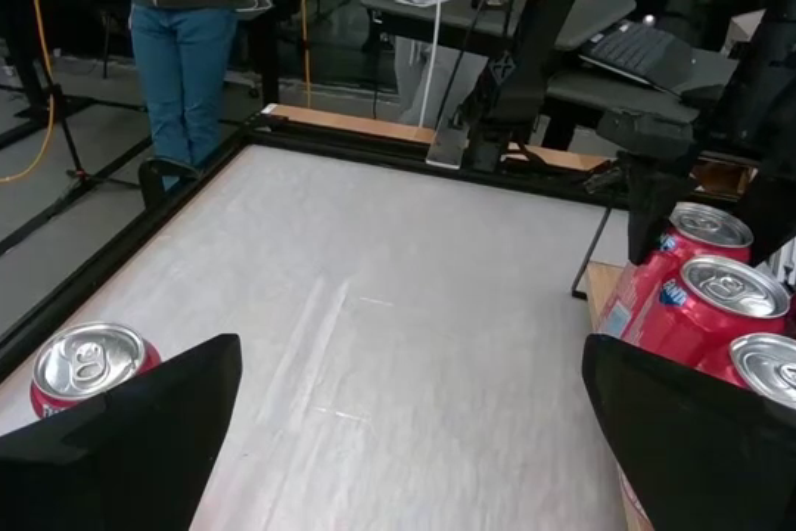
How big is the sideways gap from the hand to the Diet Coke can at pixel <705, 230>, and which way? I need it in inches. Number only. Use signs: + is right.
+9

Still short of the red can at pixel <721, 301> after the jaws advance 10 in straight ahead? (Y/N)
N

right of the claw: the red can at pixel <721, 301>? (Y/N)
Y

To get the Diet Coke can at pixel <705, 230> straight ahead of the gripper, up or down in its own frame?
down

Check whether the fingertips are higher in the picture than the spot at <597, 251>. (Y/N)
N

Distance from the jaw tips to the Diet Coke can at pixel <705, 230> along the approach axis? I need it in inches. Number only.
8

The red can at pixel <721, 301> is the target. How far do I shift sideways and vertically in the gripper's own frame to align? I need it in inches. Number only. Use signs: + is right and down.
[+7, +2]

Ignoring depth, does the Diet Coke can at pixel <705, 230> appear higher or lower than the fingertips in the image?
higher

